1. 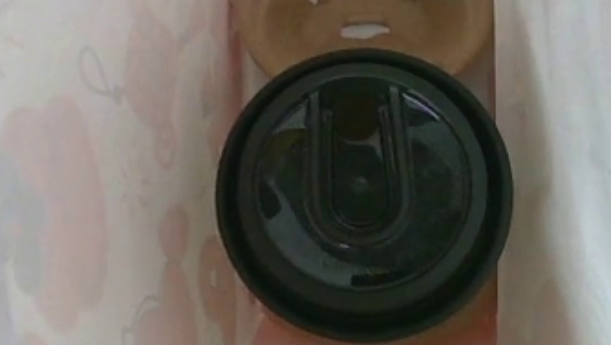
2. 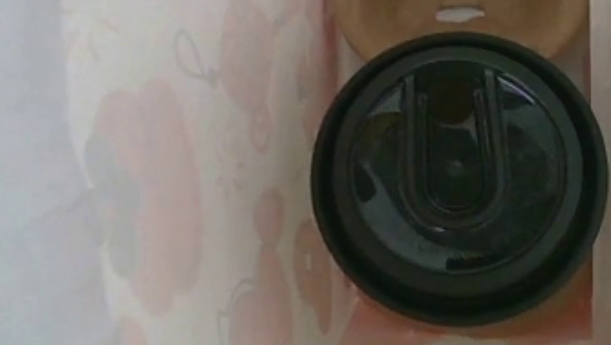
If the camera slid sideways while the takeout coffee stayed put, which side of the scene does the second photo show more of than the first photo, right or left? left
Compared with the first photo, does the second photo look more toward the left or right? left
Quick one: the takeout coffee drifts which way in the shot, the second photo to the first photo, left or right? left
